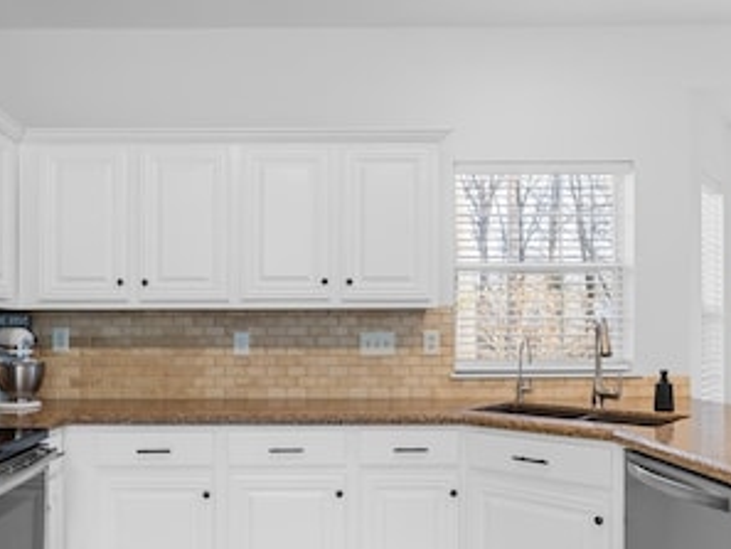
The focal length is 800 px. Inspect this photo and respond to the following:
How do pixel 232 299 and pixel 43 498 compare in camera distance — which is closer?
pixel 43 498

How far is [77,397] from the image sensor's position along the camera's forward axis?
3809 mm

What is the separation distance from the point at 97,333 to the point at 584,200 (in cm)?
249

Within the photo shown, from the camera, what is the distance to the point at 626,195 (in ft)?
13.4

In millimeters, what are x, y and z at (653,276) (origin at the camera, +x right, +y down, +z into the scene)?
(1402, 24, 4018)

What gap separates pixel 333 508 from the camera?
3190mm

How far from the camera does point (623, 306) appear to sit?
4.04 m

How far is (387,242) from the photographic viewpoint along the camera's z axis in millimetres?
3638

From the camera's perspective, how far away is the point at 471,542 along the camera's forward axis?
10.5ft

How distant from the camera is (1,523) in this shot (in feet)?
7.65

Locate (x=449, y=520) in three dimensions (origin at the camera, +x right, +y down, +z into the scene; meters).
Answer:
(0.34, 1.01, 3.22)

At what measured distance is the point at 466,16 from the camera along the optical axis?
3930mm

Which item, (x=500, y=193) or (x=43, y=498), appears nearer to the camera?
(x=43, y=498)

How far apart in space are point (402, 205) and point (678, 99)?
60.6 inches

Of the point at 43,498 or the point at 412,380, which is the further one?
the point at 412,380

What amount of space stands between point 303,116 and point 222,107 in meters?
0.40

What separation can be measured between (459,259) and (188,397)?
1.49 metres

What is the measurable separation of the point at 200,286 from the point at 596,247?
1.95m

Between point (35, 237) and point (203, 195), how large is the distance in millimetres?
778

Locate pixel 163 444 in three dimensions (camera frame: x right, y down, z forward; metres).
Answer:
(-0.82, 0.69, 3.15)

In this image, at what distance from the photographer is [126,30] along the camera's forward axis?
3995 mm
